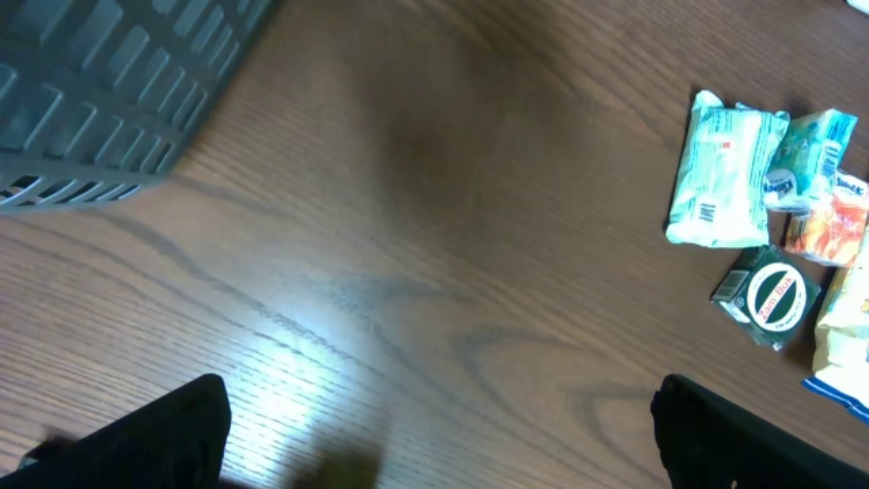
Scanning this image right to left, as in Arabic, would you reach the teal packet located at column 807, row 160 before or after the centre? before
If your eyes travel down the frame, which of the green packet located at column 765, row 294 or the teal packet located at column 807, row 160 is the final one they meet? the green packet
